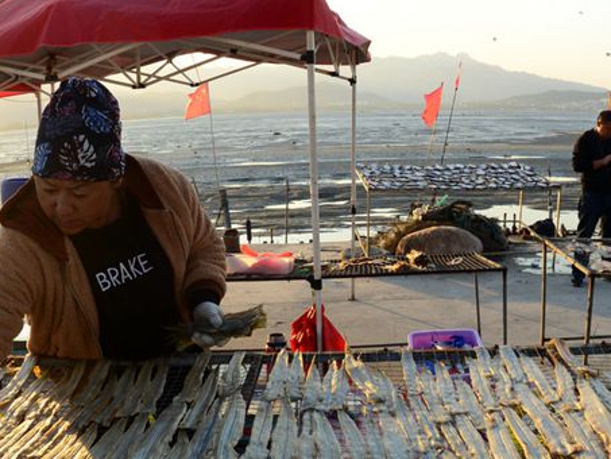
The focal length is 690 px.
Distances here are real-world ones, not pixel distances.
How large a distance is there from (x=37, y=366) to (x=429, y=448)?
1.56m

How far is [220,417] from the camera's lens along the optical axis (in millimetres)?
2290

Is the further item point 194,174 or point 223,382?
point 194,174

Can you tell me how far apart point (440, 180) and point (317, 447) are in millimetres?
7676

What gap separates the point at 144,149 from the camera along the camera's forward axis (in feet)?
153

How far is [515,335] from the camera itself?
6.01m

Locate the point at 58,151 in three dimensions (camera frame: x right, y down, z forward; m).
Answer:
(-0.76, -0.23, 2.24)

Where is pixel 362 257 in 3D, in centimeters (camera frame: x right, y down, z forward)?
(63, 31, 754)

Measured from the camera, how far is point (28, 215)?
7.80 feet

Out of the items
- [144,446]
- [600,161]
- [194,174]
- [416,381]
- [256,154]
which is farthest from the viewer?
[256,154]

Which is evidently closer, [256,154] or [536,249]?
[536,249]

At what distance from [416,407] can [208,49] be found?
4614mm

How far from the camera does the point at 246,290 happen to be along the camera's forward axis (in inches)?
321

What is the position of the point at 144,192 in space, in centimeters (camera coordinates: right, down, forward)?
(-58, -13, 262)

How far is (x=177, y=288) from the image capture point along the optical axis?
2748 millimetres

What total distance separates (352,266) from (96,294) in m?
3.94

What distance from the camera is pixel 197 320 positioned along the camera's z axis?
262 centimetres

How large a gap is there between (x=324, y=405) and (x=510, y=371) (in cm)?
75

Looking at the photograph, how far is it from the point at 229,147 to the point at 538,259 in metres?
38.2

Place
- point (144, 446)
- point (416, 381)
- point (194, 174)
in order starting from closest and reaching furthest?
point (144, 446) → point (416, 381) → point (194, 174)

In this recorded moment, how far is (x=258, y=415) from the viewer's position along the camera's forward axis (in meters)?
2.32

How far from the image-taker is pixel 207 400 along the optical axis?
2407 millimetres

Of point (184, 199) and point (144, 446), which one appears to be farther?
point (184, 199)
